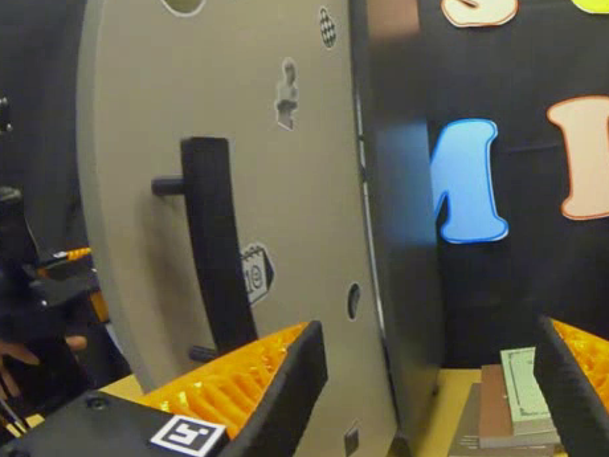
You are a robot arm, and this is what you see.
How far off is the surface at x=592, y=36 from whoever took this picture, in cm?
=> 63.2 centimeters
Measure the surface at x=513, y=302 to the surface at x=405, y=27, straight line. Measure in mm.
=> 651 millimeters
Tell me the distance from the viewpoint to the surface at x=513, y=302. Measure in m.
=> 0.791 meters
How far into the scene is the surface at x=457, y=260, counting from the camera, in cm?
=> 83.0 centimeters
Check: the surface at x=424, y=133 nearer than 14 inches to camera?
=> No
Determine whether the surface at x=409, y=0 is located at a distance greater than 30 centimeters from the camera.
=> Yes
